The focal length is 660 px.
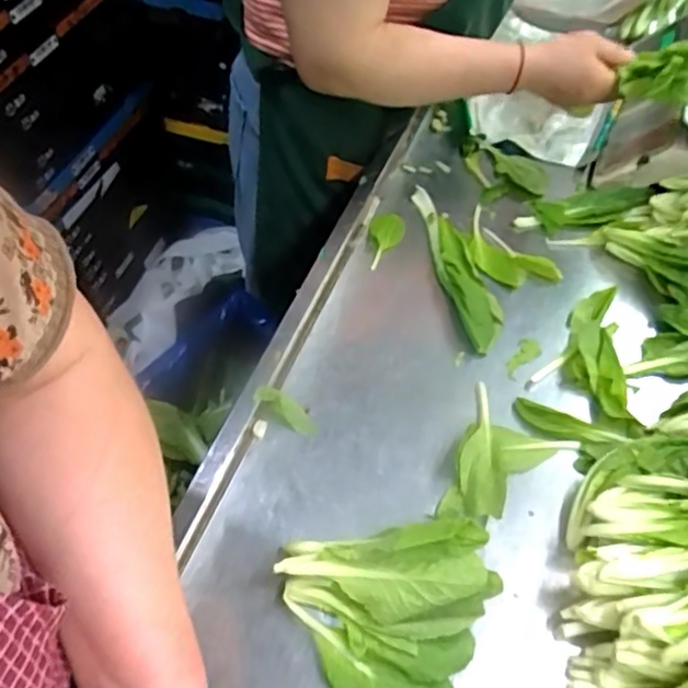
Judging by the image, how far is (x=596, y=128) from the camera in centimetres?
86.7

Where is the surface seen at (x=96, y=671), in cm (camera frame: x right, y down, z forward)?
(-12.8, 17.0, 34.3)

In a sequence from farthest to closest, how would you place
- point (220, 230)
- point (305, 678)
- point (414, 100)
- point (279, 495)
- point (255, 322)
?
point (220, 230)
point (255, 322)
point (414, 100)
point (279, 495)
point (305, 678)

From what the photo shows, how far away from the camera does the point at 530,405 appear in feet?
2.015

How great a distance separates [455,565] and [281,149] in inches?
21.98

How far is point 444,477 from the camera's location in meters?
0.570

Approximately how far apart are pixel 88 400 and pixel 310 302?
35.7 centimetres

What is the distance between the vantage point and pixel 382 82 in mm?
667

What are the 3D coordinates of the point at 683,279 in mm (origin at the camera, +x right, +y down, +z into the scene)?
(348, -66, 678)

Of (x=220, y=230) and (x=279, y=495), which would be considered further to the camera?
(x=220, y=230)

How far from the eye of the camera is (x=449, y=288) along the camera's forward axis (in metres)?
0.697

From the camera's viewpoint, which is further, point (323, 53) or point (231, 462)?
point (323, 53)

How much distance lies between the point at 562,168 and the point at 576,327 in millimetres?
265

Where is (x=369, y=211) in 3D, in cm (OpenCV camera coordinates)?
(3.0, -15.2, 76.2)

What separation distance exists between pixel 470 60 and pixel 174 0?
2.609ft

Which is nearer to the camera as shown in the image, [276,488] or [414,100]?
[276,488]

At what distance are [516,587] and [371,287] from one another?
336 millimetres

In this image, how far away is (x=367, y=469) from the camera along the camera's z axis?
1.915 feet

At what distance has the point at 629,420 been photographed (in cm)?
60.7

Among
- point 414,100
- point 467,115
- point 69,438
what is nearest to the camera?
point 69,438

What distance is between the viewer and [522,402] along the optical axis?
618mm

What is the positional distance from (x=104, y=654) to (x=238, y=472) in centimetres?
23.8

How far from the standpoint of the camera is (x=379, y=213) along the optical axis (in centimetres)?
76.9
